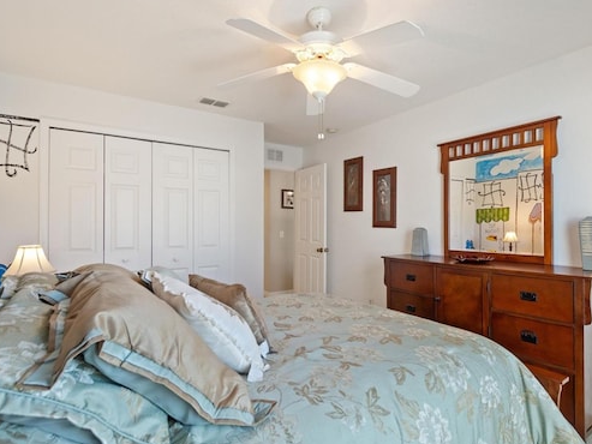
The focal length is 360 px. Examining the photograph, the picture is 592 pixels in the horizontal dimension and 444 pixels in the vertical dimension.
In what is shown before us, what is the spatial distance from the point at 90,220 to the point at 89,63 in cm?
134

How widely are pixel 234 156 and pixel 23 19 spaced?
2.10m

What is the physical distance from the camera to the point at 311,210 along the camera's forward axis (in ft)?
15.9

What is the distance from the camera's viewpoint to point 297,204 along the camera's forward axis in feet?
16.9

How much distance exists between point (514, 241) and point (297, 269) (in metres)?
3.03

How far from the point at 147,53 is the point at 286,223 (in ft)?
14.1

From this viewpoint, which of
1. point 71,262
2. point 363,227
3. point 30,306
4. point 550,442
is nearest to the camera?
point 30,306

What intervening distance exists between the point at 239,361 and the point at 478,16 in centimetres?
221

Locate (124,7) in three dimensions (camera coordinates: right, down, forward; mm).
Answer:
(-944, -1183, 2070)

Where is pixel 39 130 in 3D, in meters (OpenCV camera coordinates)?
(-2.14, -0.77, 3.15)

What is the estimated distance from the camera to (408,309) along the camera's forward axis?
3026 mm

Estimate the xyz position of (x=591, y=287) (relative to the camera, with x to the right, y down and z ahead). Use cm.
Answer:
(167, 37, 196)

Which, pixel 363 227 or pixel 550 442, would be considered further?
pixel 363 227

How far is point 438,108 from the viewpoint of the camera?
338 cm

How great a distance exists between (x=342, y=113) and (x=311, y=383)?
3.19 meters

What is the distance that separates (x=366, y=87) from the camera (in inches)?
121

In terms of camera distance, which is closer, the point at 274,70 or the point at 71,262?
the point at 274,70

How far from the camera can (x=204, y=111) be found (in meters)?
3.83

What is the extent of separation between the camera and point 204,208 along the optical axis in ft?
12.8

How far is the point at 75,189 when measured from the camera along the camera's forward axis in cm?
331

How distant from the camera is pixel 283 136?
4.69m

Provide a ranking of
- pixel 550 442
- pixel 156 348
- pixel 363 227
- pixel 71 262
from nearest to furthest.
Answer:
pixel 156 348 → pixel 550 442 → pixel 71 262 → pixel 363 227

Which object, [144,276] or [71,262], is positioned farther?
[71,262]
